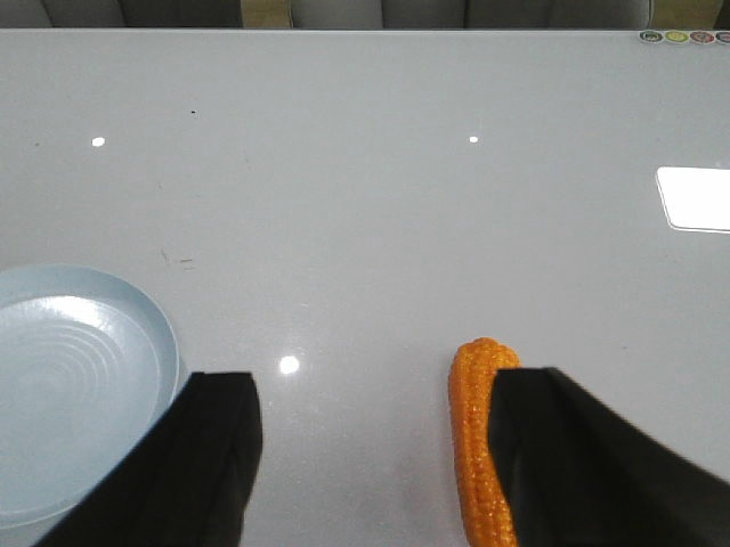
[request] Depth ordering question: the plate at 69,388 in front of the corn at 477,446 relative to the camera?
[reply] No.
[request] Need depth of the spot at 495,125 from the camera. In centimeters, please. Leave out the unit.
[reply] 57.6
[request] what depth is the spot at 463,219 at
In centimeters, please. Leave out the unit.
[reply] 49.2
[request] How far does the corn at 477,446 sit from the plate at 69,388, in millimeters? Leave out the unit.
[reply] 286
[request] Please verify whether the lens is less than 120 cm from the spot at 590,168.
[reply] Yes.
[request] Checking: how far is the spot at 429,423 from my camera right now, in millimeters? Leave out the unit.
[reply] 372
